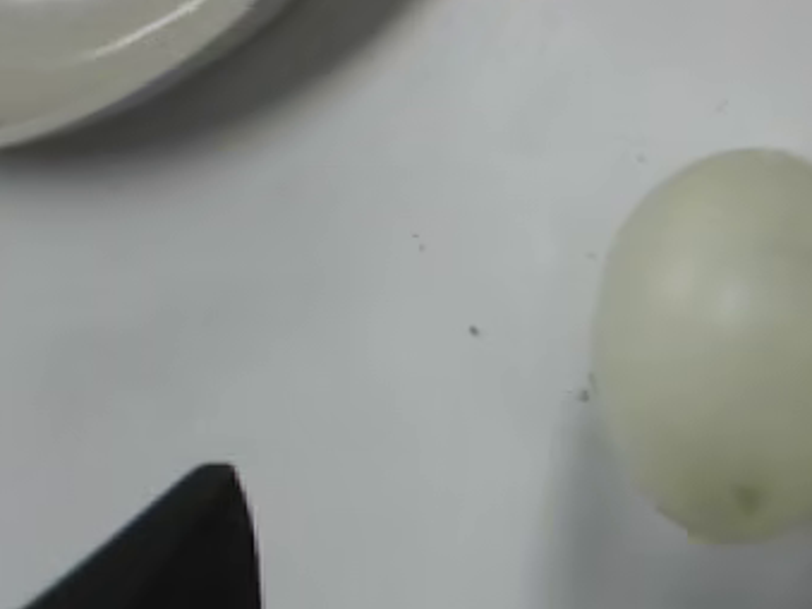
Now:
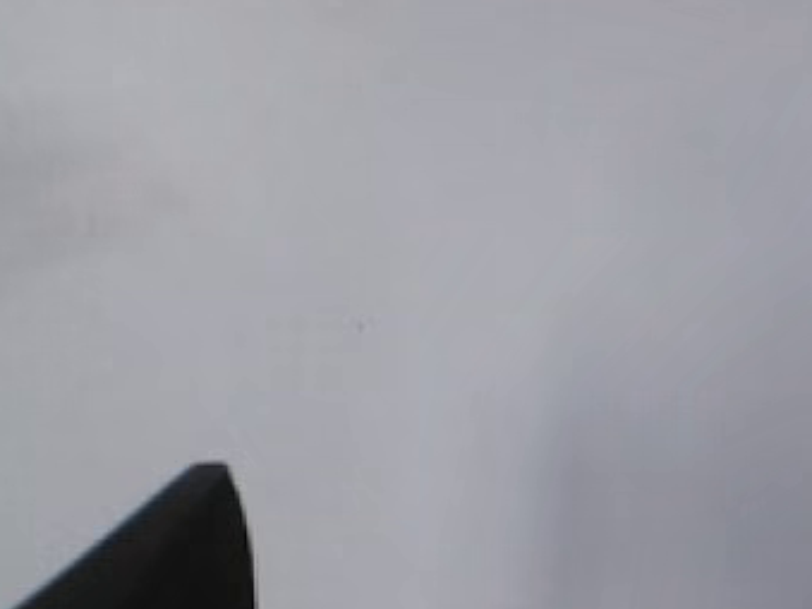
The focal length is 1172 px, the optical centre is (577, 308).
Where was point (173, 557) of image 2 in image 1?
on the gripper
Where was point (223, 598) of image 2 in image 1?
on the gripper
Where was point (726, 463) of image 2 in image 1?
out of view
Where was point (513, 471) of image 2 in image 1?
out of view
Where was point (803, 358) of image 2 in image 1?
out of view
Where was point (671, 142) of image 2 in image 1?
out of view
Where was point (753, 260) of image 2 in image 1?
out of view
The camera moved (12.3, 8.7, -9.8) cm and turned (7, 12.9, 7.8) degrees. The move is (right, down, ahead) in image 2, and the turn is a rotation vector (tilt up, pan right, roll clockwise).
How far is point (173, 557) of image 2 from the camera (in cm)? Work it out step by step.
Same point in image 1: it moves with the camera, so can't triangulate
Depth ≈ 9.7 cm
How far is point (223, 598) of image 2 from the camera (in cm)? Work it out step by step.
Same point in image 1: it moves with the camera, so can't triangulate
Depth ≈ 10.9 cm
